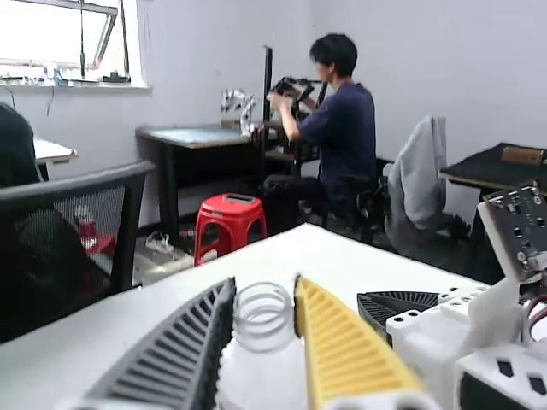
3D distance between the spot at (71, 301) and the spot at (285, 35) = 2.65 meters.
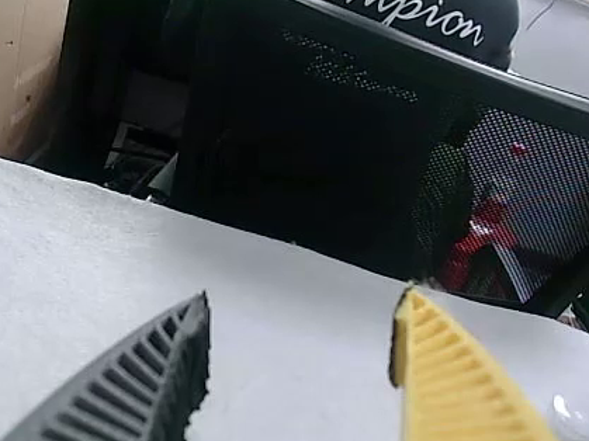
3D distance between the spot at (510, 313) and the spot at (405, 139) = 0.17 meters.
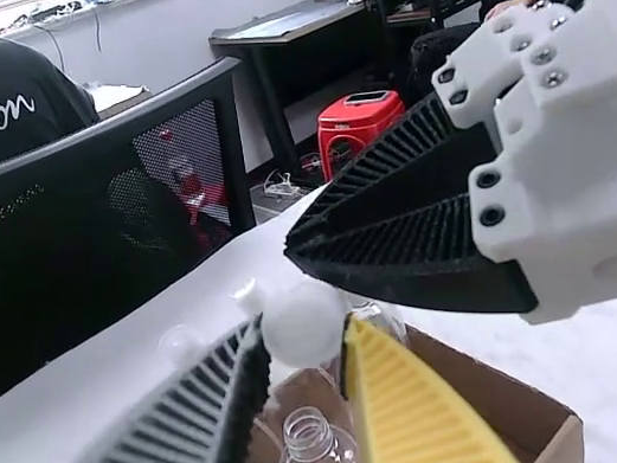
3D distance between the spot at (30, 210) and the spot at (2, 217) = 0.02 meters.
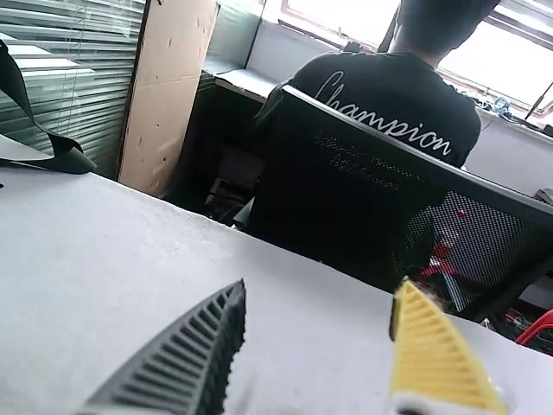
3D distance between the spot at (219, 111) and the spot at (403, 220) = 1.56 meters.
